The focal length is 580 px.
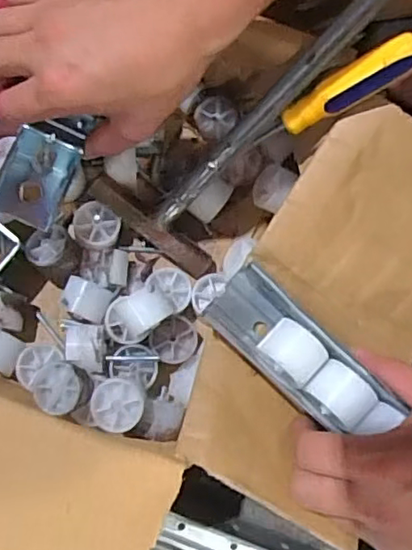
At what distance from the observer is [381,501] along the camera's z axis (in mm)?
297

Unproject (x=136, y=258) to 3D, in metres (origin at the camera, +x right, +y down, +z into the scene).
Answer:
(-0.054, -0.013, 0.448)

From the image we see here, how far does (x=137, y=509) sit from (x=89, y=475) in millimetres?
32

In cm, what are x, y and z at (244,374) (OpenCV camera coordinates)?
(2.3, 6.0, 35.8)

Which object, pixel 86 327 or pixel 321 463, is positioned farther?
pixel 86 327

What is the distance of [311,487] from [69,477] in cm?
13.1

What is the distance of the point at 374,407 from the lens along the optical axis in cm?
34.1

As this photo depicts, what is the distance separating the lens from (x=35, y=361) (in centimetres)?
41.2

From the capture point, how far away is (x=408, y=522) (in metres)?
0.298

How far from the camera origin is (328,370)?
0.341 metres

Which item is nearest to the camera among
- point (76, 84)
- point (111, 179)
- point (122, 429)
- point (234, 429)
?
point (76, 84)

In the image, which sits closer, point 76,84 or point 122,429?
point 76,84

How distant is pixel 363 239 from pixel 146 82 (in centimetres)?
17.4

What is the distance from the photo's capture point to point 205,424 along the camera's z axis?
1.087 feet

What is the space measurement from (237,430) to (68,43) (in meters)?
0.234

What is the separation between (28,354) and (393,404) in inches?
9.60

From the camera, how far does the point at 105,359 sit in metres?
0.406

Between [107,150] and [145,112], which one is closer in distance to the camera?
[145,112]

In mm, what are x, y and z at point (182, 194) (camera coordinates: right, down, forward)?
(-17, -57, 404)

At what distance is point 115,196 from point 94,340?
105mm

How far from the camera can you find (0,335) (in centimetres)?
40.3

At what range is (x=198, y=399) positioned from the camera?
13.35 inches

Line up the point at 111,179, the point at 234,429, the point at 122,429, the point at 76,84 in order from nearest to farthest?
1. the point at 76,84
2. the point at 234,429
3. the point at 122,429
4. the point at 111,179
